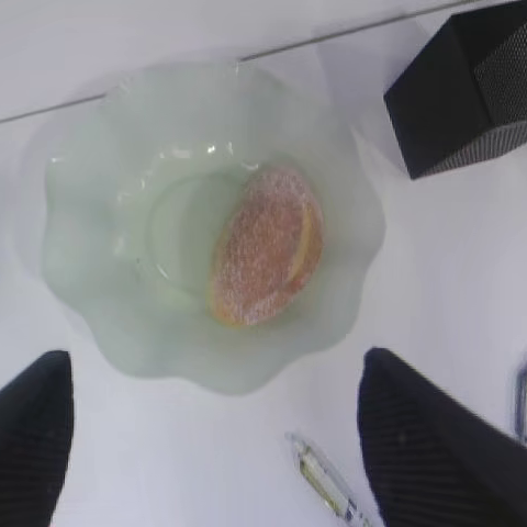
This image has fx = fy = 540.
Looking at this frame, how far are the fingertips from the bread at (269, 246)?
The bread at (269, 246) is 217 mm away.
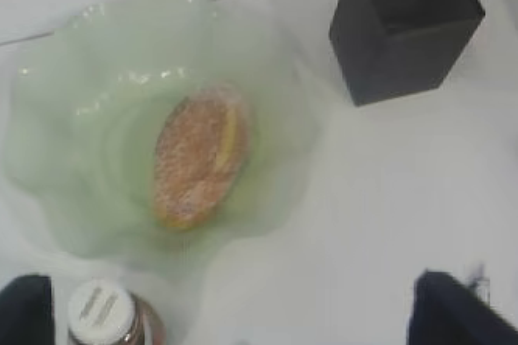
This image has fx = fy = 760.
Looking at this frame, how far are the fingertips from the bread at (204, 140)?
The bread at (204, 140) is 396 mm away.
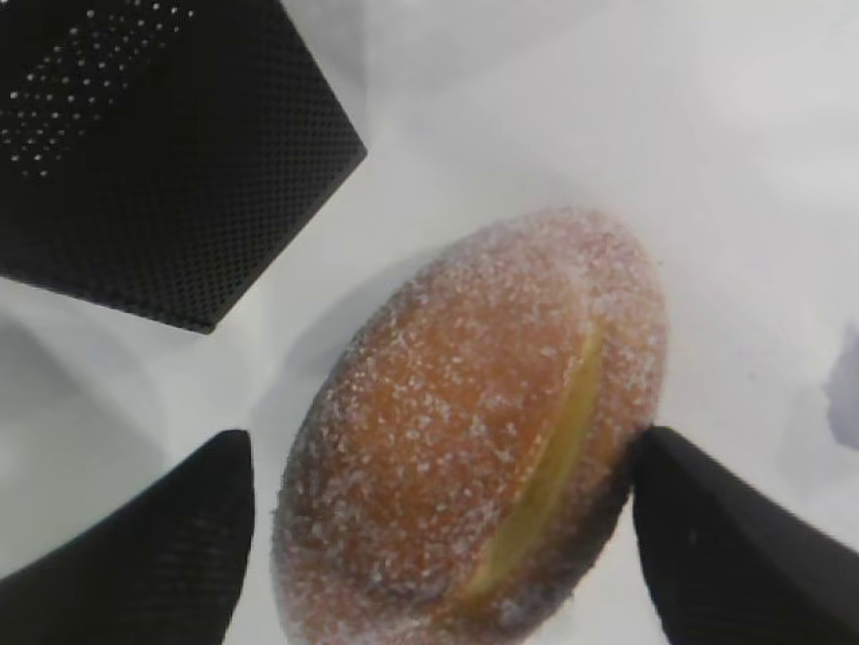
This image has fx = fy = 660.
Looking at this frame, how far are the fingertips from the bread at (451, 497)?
The bread at (451, 497) is 10 mm away.
